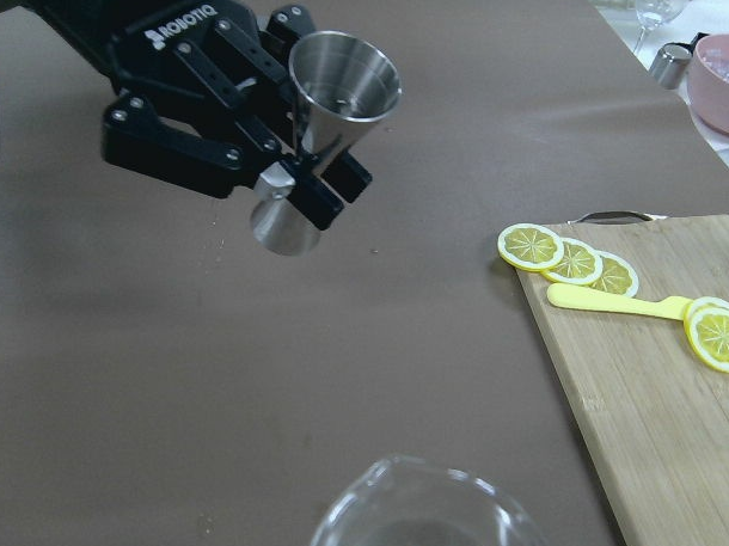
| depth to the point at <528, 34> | 31.8 in. |
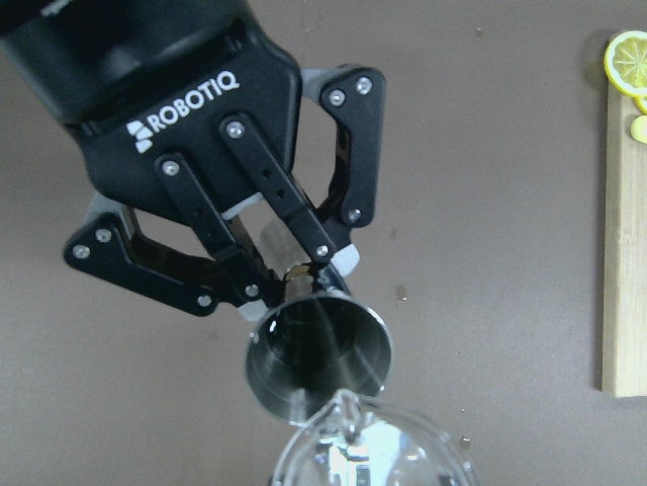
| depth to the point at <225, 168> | 6.2 in. |
